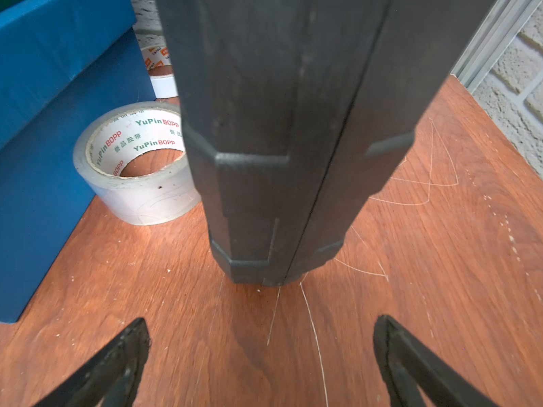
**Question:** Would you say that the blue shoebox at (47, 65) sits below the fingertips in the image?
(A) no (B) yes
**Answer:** (A) no

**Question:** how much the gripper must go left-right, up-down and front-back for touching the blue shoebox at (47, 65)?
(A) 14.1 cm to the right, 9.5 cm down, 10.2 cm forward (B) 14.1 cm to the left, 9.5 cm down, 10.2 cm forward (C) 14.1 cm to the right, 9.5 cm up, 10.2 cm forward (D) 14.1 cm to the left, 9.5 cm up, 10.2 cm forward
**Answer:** (D) 14.1 cm to the left, 9.5 cm up, 10.2 cm forward

